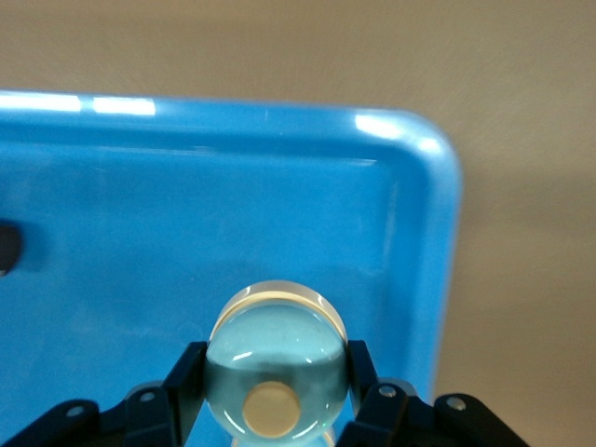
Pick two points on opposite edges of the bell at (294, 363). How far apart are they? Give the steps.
Actual size ≈ 5.5 cm
Endpoints: (205, 363), (347, 363)
Size in pixels = 347 - 205 = 142 px
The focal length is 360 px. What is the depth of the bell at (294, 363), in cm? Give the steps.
Depth = focal length * actual size / size in pixels = 360 * 5.5 / 142 = 13.9 cm
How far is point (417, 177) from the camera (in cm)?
17.3
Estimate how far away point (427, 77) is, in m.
0.188
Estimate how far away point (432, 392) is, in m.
0.227
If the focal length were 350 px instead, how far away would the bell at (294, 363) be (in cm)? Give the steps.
Depth = focal length * actual size / size in pixels = 350 * 5.5 / 142 = 13.6 cm
